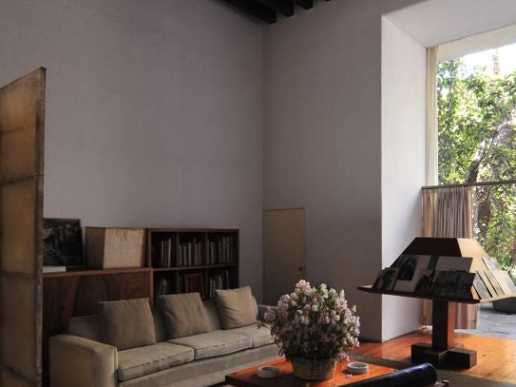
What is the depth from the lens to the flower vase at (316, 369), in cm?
317.0
